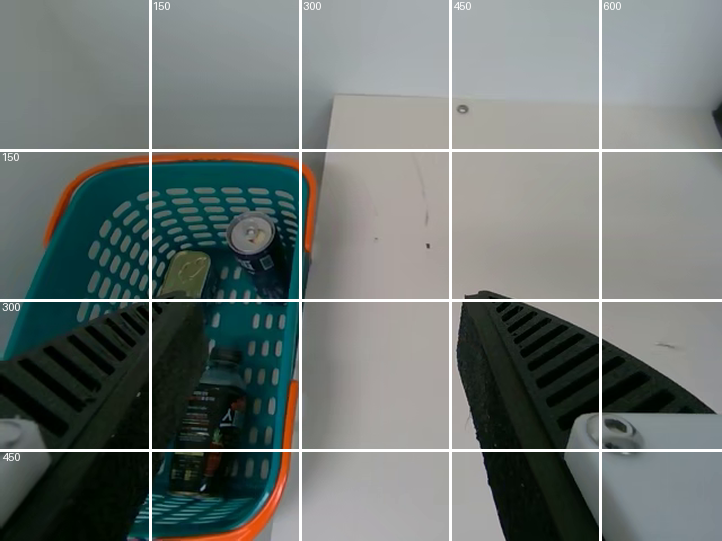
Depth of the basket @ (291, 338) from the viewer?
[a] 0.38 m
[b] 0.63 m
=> [a] 0.38 m
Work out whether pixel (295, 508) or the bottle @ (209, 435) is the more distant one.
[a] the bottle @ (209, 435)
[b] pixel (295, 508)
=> [a] the bottle @ (209, 435)
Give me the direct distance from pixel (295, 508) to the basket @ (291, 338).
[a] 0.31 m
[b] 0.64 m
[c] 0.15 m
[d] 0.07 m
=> [c] 0.15 m
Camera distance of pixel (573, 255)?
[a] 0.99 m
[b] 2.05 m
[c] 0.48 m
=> [c] 0.48 m
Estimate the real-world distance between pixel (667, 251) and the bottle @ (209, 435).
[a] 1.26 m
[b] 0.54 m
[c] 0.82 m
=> [b] 0.54 m
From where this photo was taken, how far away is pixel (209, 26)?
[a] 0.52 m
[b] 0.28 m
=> [a] 0.52 m
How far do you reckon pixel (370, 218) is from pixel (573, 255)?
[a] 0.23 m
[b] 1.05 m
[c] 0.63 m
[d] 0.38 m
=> [a] 0.23 m
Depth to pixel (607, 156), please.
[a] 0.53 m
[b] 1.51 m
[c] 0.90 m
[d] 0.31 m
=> [a] 0.53 m
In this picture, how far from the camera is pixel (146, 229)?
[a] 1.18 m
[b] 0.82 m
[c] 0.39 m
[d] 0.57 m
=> [d] 0.57 m
